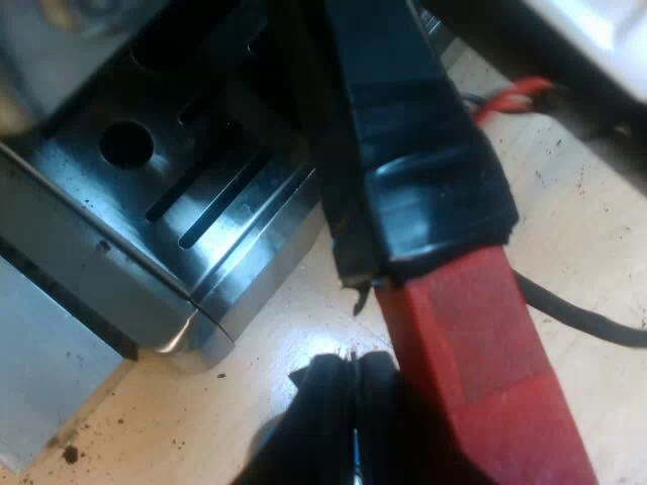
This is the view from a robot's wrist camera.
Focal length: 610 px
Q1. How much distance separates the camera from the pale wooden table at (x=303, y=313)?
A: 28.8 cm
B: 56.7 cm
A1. A

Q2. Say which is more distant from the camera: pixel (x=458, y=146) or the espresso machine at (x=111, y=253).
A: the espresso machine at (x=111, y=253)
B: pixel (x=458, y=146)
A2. A

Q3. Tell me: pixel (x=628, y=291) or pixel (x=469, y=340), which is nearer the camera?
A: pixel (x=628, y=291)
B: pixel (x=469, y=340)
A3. B

